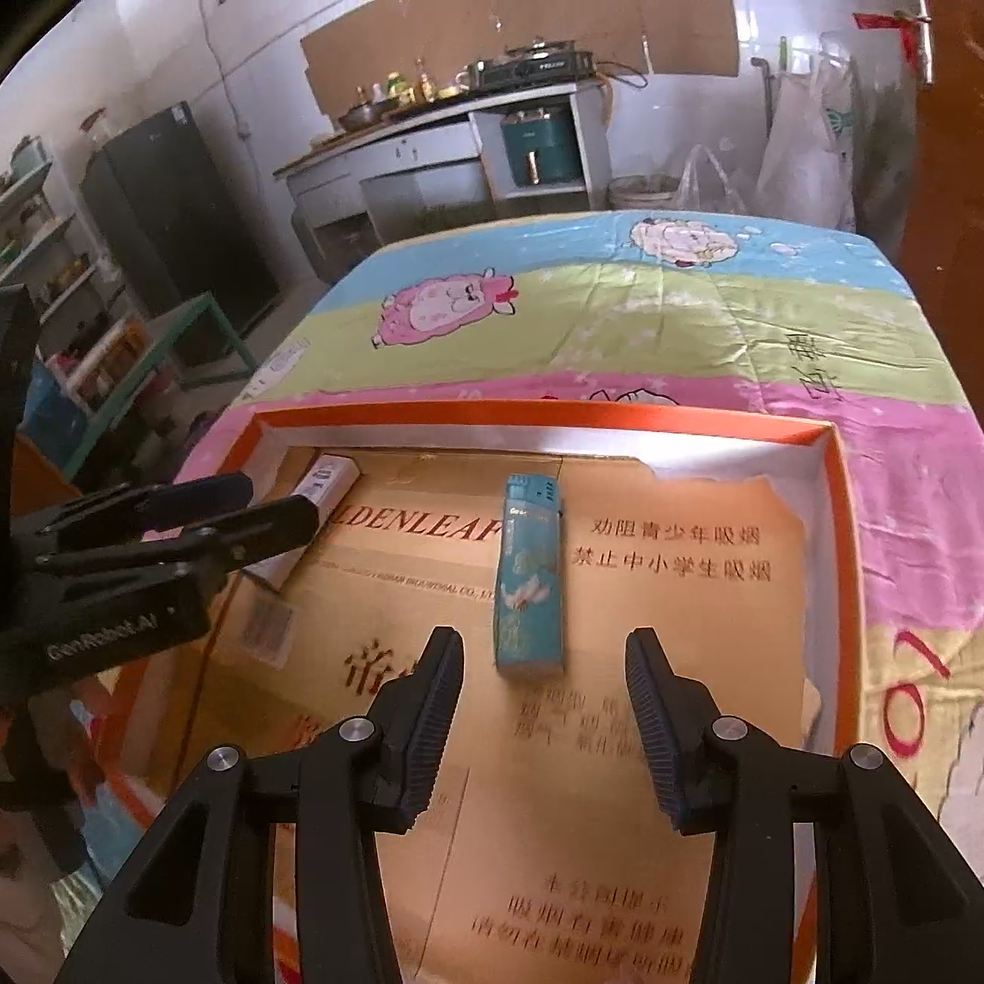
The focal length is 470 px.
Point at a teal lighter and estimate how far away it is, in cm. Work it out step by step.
Location: (528, 620)
Opposite edges: (497, 576), (561, 576)
Size in pixels = 561 - 497 = 64 px
True size ≈ 2.2 cm
Depth = focal length * true size / size in pixels = 470 * 2.2 / 64 = 16.2 cm
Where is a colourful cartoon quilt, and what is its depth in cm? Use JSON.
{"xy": [764, 316], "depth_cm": 24.8}
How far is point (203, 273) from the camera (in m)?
1.68
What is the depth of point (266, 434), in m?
0.24
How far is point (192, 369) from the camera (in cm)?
187.1
